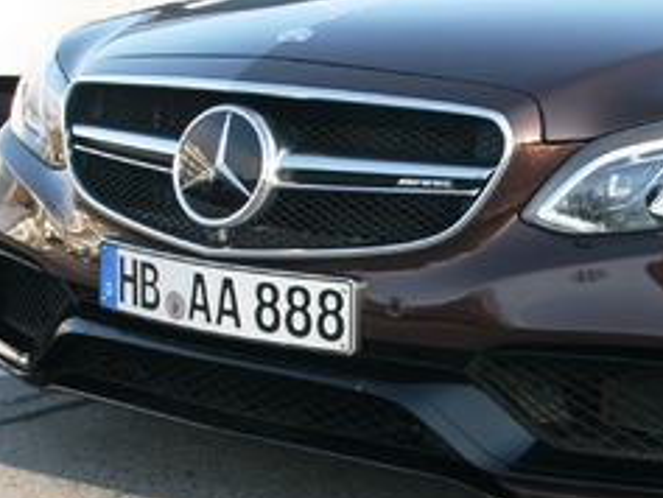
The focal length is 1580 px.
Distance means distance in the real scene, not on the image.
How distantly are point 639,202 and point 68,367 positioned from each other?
1228 mm

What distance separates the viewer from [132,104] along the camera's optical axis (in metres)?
3.17

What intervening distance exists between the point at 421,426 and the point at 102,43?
1225 mm

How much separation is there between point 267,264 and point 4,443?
45.6 inches

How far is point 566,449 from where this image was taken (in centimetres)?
267

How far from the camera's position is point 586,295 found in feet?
8.49

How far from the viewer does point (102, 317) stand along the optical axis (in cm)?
312

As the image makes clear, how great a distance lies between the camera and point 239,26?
3.26 m

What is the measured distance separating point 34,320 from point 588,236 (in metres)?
1.30

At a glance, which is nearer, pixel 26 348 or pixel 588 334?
pixel 588 334

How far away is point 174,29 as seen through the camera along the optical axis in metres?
3.35

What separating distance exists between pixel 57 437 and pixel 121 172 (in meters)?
0.86

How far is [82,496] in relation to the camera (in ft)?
11.0

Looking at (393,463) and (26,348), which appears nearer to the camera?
(393,463)

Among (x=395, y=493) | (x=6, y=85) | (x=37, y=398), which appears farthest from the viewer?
(x=6, y=85)

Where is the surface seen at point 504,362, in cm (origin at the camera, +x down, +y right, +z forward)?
(19, 29, 268)

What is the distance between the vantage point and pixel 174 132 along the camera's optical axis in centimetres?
305

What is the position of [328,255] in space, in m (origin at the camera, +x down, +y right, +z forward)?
(0.01, 0.00, 2.77)

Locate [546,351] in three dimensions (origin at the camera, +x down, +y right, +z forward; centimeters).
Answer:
(17, 36, 263)

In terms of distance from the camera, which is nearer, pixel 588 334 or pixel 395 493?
pixel 588 334

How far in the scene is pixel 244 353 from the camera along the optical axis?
2869mm

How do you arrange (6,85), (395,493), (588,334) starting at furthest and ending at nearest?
(6,85), (395,493), (588,334)

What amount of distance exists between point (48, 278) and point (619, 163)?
126cm
